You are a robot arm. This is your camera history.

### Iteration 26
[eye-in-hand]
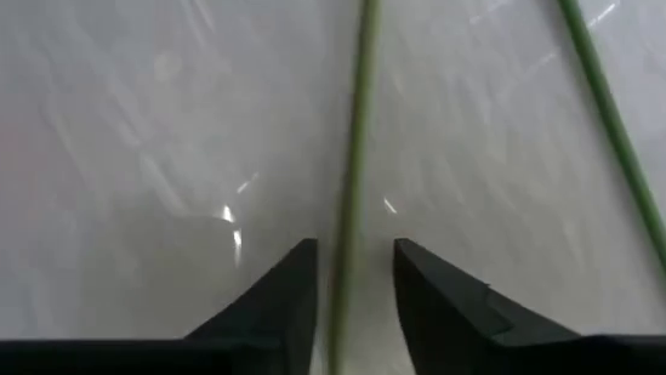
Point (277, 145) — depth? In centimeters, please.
11.6 centimeters
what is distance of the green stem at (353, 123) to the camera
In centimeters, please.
11.6 centimeters
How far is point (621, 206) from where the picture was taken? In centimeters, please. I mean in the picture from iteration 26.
12.0 centimeters

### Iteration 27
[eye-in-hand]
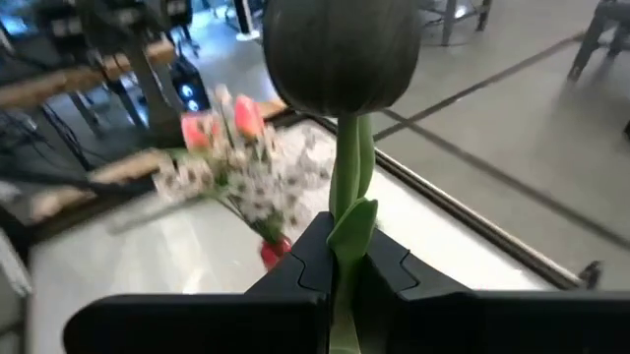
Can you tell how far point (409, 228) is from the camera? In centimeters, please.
62.2 centimeters
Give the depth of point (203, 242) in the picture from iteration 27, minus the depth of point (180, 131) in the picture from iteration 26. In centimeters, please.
54.0 centimeters

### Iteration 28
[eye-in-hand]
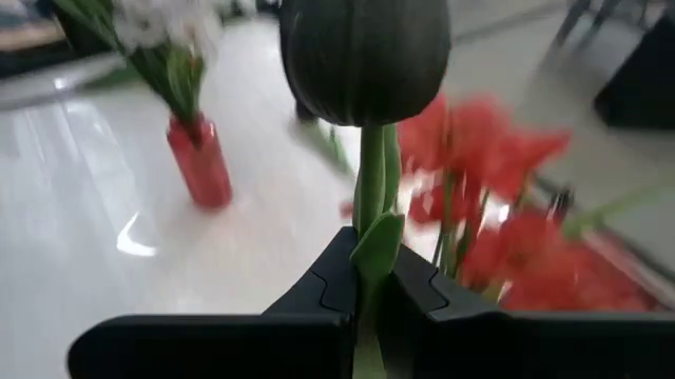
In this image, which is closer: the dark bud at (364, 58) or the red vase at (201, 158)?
The dark bud
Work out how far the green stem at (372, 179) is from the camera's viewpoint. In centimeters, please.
8.6 centimeters
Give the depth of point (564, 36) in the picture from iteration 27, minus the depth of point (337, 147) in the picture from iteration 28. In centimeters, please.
258.0 centimeters
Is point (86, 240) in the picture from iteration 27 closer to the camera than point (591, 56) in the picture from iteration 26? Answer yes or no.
No

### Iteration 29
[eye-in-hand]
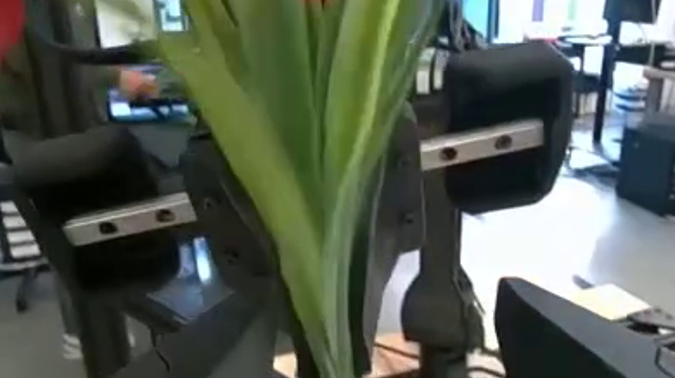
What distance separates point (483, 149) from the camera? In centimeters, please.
19.4 centimeters

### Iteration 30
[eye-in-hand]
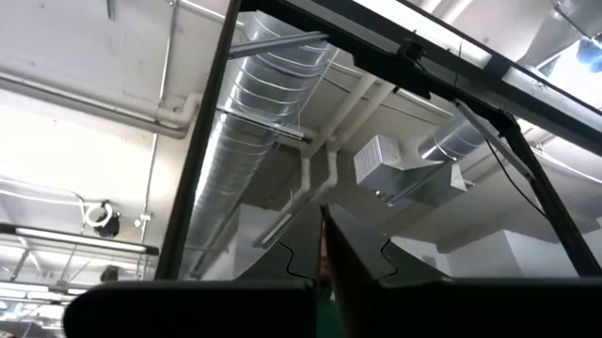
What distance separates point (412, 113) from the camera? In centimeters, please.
347.5 centimeters

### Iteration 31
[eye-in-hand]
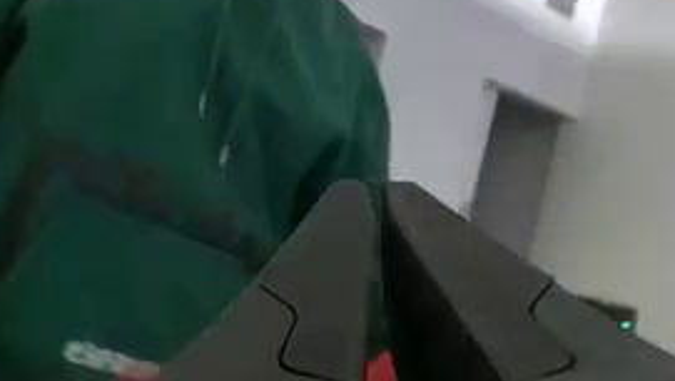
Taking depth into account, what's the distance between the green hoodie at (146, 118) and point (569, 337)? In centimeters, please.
63.3 centimeters
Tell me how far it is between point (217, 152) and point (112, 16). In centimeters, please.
14.6 centimeters
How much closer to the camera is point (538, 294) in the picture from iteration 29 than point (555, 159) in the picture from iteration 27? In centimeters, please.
186.6 centimeters
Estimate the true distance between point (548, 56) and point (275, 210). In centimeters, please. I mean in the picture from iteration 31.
422.4 centimeters
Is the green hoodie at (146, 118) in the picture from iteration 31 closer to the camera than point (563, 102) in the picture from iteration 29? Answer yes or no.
No
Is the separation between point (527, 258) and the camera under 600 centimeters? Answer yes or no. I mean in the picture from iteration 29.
Yes
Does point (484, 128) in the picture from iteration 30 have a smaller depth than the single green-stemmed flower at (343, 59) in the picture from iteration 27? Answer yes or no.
No
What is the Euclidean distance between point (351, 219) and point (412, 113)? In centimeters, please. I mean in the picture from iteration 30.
367.5 centimeters
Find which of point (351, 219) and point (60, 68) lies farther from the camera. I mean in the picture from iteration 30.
Point (60, 68)
